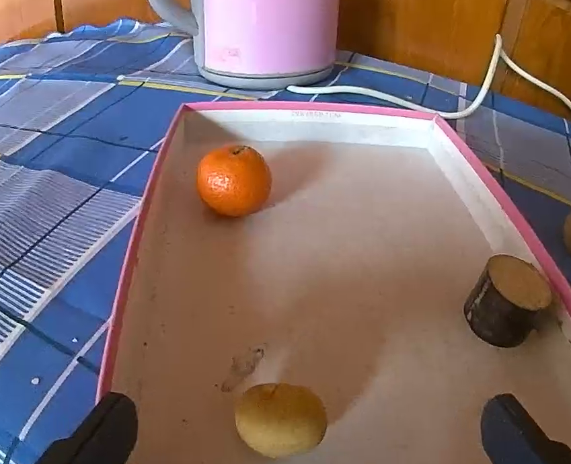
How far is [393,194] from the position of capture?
0.815ft

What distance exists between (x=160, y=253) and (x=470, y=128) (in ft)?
1.003

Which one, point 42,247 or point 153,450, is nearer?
point 153,450

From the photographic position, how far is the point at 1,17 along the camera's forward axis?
26.77 inches

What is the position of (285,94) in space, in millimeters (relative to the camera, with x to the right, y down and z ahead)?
(-1, -126, 365)

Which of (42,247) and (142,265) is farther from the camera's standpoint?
(42,247)

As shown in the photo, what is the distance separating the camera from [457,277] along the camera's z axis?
0.196 metres

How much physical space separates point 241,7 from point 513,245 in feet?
0.966

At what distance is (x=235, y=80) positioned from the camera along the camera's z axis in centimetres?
37.1

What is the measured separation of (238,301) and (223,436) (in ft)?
0.204

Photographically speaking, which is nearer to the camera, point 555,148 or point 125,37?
point 555,148

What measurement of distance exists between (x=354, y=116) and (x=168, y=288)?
180 millimetres

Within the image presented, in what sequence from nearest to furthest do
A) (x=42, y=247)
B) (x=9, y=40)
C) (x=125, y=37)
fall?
1. (x=42, y=247)
2. (x=125, y=37)
3. (x=9, y=40)

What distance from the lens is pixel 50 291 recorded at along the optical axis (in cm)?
17.6

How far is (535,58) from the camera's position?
419 mm

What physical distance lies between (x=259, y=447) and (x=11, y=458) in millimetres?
98

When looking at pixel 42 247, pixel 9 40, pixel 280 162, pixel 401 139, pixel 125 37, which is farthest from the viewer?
pixel 9 40

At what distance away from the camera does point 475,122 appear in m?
0.372

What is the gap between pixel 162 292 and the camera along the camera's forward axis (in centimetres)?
17.9

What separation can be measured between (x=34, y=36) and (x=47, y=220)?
0.730 metres

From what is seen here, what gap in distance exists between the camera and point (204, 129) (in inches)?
11.03

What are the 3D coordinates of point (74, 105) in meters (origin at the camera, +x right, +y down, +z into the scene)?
(-0.208, -0.130, 0.360)

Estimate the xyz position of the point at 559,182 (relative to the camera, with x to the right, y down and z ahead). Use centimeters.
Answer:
(24.0, -5.0, 30.5)
